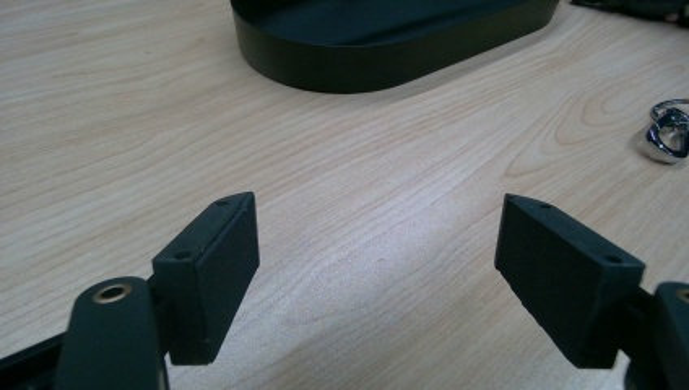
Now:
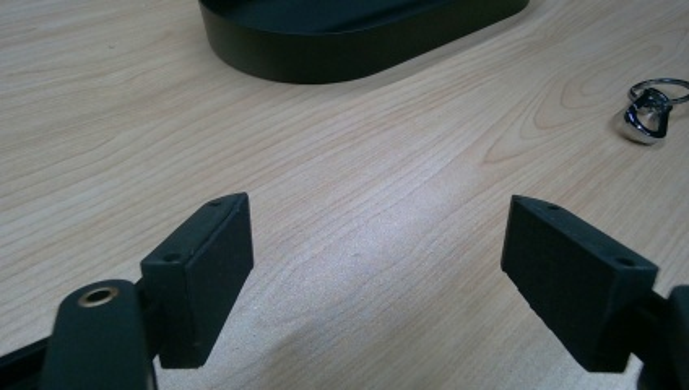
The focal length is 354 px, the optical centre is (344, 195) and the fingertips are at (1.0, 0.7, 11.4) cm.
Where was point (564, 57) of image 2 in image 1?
[586, 74]
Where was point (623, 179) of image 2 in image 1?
[643, 197]
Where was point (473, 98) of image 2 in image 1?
[495, 112]
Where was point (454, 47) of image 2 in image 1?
[477, 61]
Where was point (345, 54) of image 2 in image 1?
[371, 66]
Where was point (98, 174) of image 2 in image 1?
[136, 173]
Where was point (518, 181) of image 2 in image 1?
[538, 195]
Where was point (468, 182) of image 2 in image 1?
[489, 195]
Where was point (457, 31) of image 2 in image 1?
[480, 46]
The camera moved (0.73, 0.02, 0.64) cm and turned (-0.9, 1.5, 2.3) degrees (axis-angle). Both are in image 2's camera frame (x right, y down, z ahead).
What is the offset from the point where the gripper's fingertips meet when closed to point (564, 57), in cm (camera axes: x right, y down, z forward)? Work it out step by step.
Same point in image 1: (586, 74)
Lens distortion: small
Without the rotation = (586, 74) rotated by (0.9, -1.5, -2.3) degrees = (569, 61)
Disparity in x = 569 - 564 = 5 px, too small to triangulate
Estimated depth ≈ 24.3 cm
Right of the camera ≈ 15.3 cm
Down from the camera ≈ -9.6 cm
From the fingertips = (right, down, depth) - fingertips = (15.3, -9.6, 24.3) - (1.0, 0.7, 11.4) = (14.3, -10.3, 12.9) cm
Between the fingers? no
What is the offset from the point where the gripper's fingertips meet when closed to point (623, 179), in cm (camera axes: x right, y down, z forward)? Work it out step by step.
Same point in image 1: (643, 197)
Lens distortion: small
Without the rotation = (643, 197) rotated by (0.9, -1.5, -2.3) degrees = (627, 180)
Disparity in x = 627 - 623 = 4 px, too small to triangulate
Estimated depth ≈ 17.0 cm
Right of the camera = (x - centre x) * depth / focal length = (623 - 344) * 17.0 / 354 = 13.4 cm
Down from the camera = (y - centre y) * depth / focal length = (179 - 195) * 17.0 / 354 = -0.8 cm
From the fingertips = (right, down, depth) - fingertips = (13.4, -0.8, 17.0) - (1.0, 0.7, 11.4) = (12.4, -1.5, 5.6) cm
Between the fingers? no
